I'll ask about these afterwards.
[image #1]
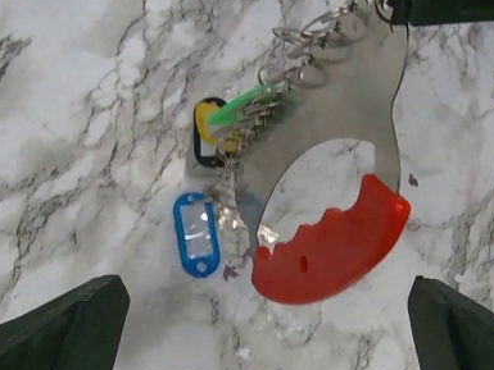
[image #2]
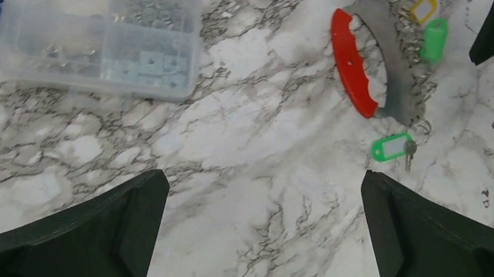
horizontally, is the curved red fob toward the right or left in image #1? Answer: Right
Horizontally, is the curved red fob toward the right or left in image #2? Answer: Right
